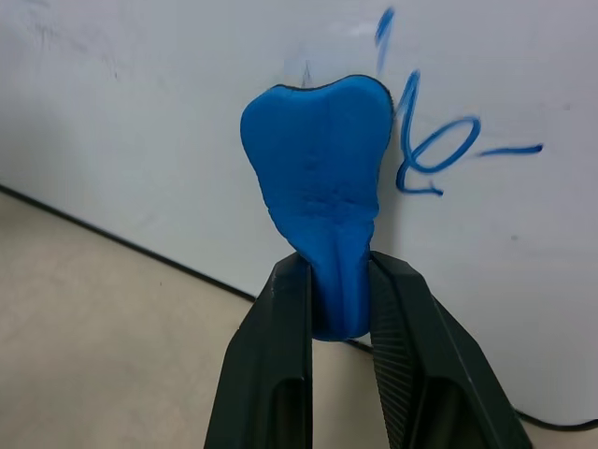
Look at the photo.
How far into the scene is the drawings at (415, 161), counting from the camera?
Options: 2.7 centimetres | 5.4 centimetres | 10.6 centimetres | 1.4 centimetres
10.6 centimetres
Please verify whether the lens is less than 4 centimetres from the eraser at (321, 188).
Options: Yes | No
No
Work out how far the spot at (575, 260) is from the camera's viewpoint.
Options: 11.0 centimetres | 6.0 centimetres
11.0 centimetres
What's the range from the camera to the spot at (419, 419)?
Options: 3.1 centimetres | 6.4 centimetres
6.4 centimetres
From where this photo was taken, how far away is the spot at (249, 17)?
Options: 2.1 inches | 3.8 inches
3.8 inches
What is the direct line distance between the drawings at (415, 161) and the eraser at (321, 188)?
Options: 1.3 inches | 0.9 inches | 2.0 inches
1.3 inches
